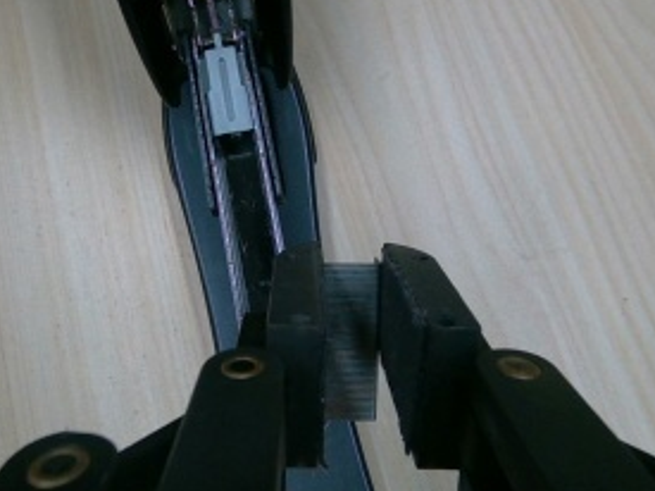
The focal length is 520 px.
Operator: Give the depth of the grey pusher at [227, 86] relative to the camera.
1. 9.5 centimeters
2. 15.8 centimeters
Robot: 2
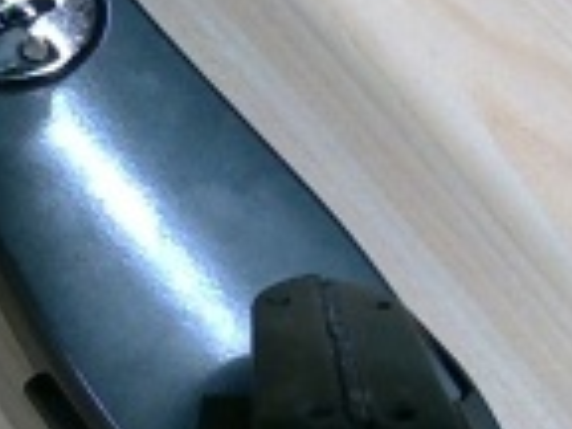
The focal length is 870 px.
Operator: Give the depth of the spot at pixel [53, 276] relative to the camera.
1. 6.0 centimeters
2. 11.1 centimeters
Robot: 2
